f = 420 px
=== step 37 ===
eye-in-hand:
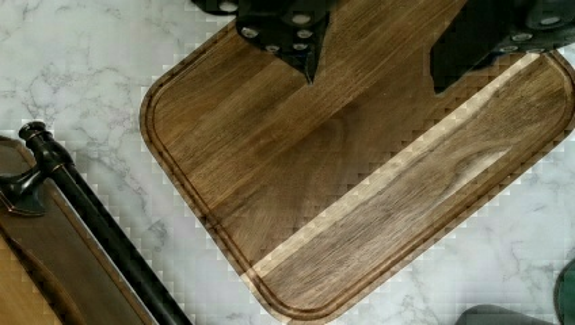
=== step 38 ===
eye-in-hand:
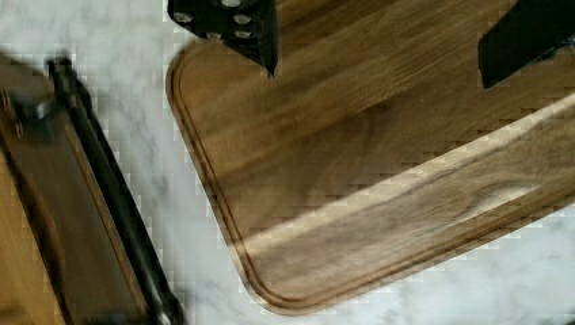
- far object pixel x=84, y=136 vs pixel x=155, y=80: pixel x=155, y=80
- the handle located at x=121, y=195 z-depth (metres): 0.358
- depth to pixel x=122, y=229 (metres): 0.354
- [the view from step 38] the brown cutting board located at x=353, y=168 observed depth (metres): 0.407
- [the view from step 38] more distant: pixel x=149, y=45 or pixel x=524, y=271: pixel x=149, y=45
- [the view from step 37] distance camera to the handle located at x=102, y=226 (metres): 0.369
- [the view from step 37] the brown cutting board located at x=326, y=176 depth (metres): 0.427
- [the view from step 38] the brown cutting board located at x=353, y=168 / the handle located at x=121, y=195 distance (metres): 0.212
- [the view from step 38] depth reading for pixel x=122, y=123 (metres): 0.457
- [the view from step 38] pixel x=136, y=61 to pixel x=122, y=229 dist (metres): 0.206
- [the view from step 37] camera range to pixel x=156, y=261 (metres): 0.447
